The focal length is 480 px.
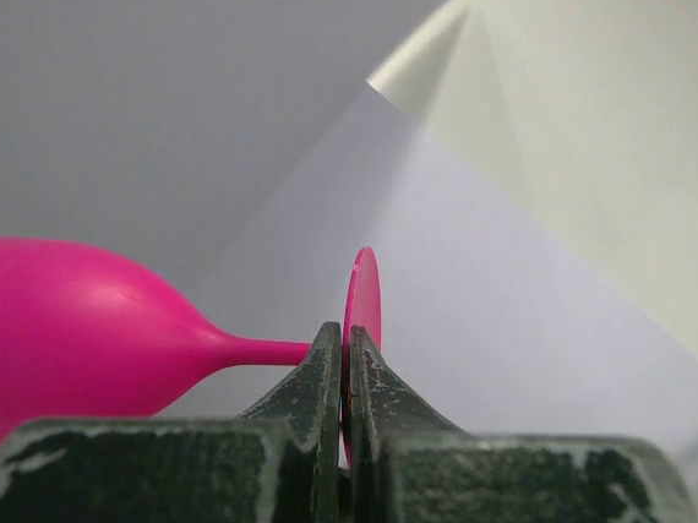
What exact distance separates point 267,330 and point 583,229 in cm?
66.7

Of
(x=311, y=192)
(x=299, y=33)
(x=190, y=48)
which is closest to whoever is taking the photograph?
(x=190, y=48)

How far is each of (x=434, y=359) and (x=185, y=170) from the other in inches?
22.51

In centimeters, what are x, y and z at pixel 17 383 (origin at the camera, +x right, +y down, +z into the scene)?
(-10.2, 3.8, 14.6)

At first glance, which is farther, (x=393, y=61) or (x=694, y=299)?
(x=393, y=61)

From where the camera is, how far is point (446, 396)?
35.91 inches

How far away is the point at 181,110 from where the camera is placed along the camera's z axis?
2.447 ft

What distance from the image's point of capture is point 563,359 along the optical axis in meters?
0.888

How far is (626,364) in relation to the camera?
87.4 cm

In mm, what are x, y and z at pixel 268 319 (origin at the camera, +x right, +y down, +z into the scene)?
(-168, 121, 1006)

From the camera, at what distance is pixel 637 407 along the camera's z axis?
86.0 cm

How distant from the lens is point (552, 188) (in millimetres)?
958

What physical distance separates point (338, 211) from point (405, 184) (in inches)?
5.92

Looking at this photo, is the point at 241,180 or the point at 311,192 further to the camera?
the point at 311,192

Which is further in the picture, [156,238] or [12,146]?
[156,238]

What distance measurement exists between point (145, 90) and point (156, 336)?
64.1 centimetres

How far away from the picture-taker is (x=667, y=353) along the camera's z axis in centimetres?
86.9

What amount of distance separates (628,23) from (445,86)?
390mm

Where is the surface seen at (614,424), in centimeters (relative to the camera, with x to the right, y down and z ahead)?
(48.5, 29.8, 86.0)

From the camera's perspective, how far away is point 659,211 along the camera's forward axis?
3.011ft

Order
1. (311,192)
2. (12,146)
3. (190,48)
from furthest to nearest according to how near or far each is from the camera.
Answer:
(311,192), (190,48), (12,146)

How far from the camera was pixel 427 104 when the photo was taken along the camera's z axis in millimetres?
1016

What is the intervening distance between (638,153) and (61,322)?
41.60 inches
